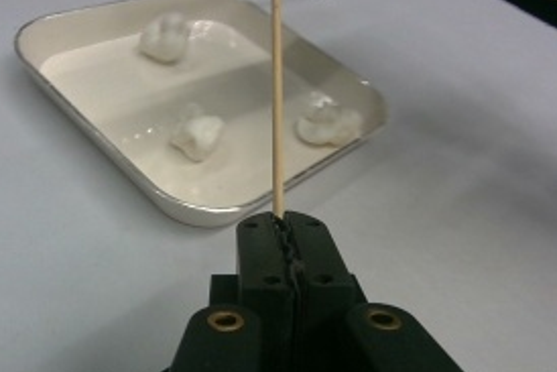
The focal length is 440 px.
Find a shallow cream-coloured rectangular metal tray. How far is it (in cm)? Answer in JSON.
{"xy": [122, 94], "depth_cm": 22.4}
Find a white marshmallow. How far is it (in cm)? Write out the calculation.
Pixel: (165, 33)
Edge pixels: (143, 32), (187, 41)
Apparent size = √((187 − 143)² + (41 − 32)²) = 45 px
True size ≈ 2.5 cm
Depth = focal length × true size ÷ apparent size = 440 × 2.5 ÷ 45 = 24.4 cm
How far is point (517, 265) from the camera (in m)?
0.213
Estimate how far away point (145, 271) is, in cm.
16.7
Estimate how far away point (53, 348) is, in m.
0.142
